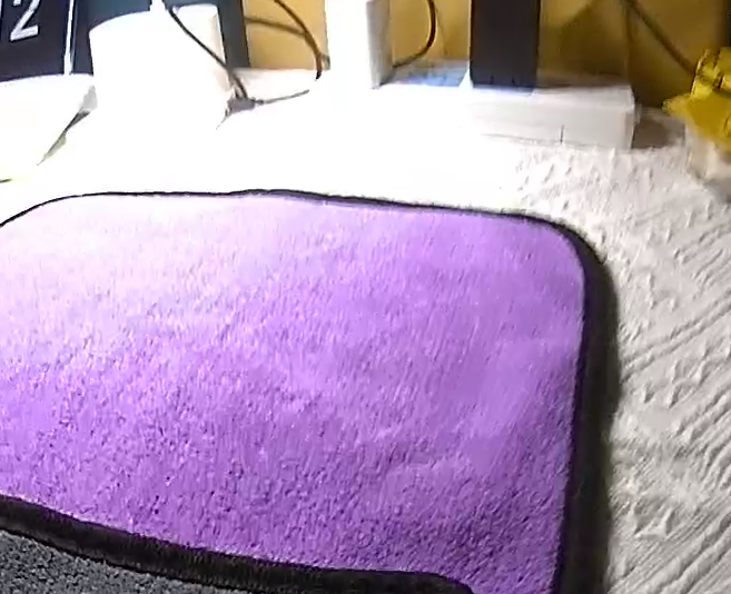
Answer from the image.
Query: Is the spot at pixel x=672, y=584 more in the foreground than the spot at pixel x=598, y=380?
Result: Yes.
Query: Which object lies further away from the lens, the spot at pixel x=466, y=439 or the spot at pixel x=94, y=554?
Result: spot at pixel x=466, y=439
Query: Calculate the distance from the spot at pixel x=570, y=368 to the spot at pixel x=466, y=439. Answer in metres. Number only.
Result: 0.045
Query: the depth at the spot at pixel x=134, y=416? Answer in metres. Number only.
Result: 0.200
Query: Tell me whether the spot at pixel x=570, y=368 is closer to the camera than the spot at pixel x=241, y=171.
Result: Yes.
